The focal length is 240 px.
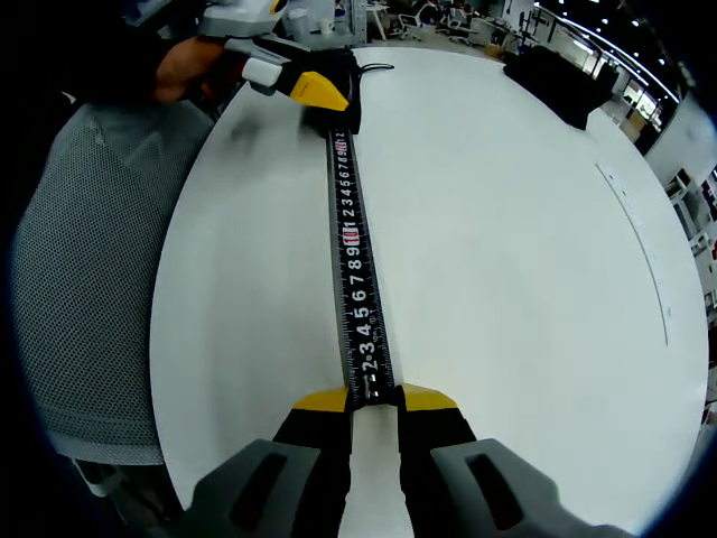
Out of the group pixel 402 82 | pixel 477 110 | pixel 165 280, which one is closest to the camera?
pixel 165 280

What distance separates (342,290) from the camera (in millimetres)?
135

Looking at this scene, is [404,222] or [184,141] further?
[184,141]

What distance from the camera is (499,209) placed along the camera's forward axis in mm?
170

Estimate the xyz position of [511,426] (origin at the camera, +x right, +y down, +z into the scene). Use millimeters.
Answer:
(93, 98, 110)

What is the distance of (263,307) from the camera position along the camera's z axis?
0.478ft

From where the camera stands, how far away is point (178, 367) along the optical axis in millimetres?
128

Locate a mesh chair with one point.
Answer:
(90,281)

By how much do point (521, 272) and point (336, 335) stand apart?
0.14 m

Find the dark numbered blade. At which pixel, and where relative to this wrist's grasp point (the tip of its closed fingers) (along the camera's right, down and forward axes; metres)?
[355, 270], offset (-0.011, -0.064, 0.015)

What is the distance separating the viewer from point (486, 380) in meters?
0.12

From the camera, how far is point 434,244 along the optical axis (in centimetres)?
15.9

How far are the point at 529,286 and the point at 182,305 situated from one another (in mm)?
267

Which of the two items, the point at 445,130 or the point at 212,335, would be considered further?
the point at 445,130

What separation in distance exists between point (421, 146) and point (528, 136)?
0.17m

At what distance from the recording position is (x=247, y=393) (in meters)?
0.12

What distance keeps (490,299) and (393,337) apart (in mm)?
69

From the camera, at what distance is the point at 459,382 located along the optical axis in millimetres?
124

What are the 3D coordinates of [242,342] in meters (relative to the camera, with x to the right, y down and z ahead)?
(-0.082, 0.044, 0.137)
